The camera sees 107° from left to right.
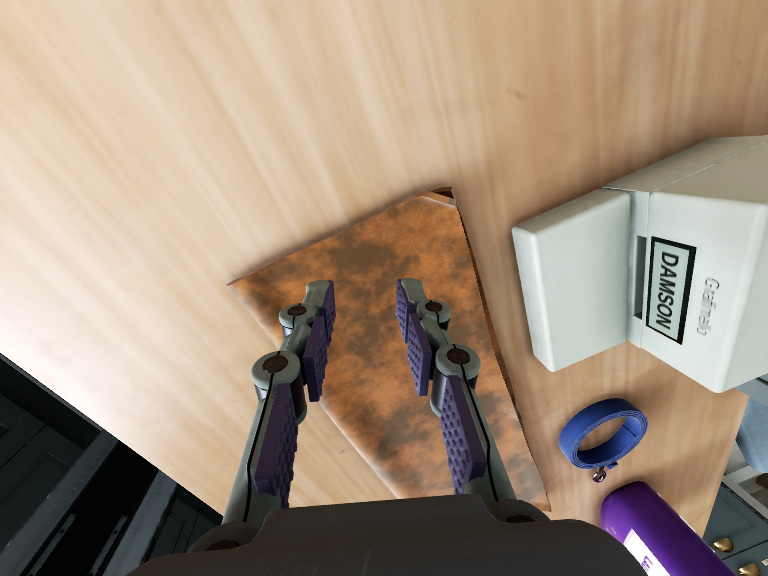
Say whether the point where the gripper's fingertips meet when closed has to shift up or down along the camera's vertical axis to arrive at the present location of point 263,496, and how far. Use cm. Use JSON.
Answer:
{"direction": "down", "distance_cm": 3.3}

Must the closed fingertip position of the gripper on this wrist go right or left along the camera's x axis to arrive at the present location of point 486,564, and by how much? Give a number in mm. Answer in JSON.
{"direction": "right", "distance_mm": 22}

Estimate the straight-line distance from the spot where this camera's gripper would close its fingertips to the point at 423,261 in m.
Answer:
0.100

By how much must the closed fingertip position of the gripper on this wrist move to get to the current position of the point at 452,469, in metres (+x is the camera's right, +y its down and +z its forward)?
(0.028, 0.037, -0.059)

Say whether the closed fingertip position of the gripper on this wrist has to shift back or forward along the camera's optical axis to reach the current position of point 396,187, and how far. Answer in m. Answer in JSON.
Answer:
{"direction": "forward", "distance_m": 0.067}

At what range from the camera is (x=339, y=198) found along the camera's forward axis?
0.664 ft

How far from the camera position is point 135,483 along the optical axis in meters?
0.598

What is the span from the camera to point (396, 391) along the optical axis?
0.278 m

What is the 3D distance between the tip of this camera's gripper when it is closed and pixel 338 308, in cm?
9.4

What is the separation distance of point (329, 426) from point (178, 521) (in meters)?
1.774

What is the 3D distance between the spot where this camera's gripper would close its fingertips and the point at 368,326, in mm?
104

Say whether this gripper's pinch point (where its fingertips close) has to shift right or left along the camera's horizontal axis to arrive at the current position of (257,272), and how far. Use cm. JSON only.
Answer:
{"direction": "left", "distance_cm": 8.1}

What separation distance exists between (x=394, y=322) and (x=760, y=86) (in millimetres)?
340

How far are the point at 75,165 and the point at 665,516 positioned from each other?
29.80 inches

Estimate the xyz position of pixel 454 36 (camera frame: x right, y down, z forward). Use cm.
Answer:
(4.3, -15.4, 17.4)

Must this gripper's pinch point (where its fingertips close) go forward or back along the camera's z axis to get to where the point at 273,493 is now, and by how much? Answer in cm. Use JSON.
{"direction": "back", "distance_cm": 7.4}

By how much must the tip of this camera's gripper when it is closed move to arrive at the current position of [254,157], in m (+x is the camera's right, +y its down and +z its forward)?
(-0.075, -0.097, 0.044)

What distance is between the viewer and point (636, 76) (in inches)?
7.97

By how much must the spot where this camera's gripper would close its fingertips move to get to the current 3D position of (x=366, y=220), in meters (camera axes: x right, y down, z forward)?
(-0.004, -0.061, 0.062)

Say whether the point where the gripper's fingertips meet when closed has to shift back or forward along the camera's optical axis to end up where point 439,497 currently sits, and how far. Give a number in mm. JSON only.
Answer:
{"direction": "back", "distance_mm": 89}
